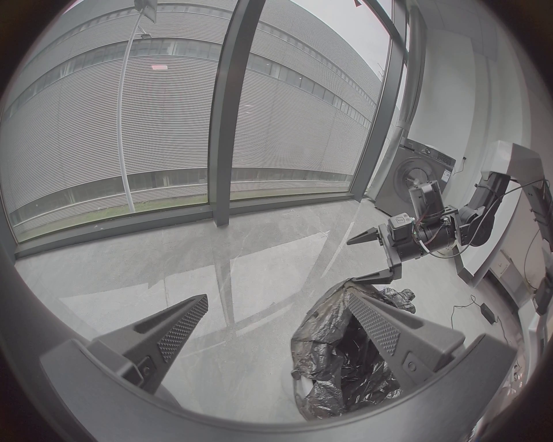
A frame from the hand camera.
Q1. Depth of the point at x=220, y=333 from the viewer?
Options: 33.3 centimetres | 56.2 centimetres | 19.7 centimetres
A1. 33.3 centimetres

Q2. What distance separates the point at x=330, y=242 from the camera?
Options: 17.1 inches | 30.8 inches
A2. 30.8 inches

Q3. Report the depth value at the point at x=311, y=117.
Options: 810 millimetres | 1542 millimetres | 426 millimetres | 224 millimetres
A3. 810 millimetres

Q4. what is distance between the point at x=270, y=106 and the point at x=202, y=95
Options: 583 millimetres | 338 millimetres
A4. 338 millimetres

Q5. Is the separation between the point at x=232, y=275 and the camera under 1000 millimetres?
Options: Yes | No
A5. Yes

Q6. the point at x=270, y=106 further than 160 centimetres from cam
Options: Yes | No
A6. No

